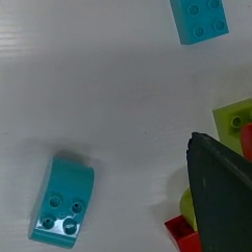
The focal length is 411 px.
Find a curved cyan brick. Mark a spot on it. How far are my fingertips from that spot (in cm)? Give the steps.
Where the fingertips would meet: pixel (66, 141), depth ≈ 14.9 cm
Curved cyan brick: pixel (65, 201), depth ≈ 28.2 cm
Ahead = object depth − fingertip depth = 28.2 − 14.9 = 13.3 cm
Right of the fingertips ≈ -0.6 cm
Down from the fingertips ≈ 5.6 cm
Distance = √(ahead² + right² + down²) = √(13.3² + (-0.6)² + 5.6²) = 14.4 cm
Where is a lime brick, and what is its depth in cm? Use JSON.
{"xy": [237, 118], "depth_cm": 30.6}
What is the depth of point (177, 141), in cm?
32.6
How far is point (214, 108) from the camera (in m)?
0.326
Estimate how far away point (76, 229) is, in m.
0.281
